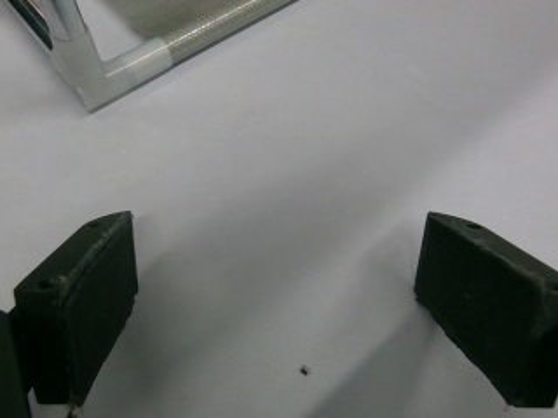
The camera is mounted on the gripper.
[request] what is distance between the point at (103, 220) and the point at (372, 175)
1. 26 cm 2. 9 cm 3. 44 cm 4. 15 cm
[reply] 2. 9 cm
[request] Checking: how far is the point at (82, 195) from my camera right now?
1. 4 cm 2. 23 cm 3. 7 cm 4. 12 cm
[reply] 4. 12 cm
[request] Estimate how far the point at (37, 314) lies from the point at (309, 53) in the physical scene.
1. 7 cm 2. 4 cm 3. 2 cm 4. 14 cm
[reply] 4. 14 cm
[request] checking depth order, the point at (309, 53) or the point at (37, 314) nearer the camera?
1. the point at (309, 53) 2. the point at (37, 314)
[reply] 2. the point at (37, 314)
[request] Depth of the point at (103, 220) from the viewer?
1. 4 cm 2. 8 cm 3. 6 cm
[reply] 2. 8 cm
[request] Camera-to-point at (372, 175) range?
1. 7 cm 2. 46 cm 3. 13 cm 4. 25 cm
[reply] 3. 13 cm
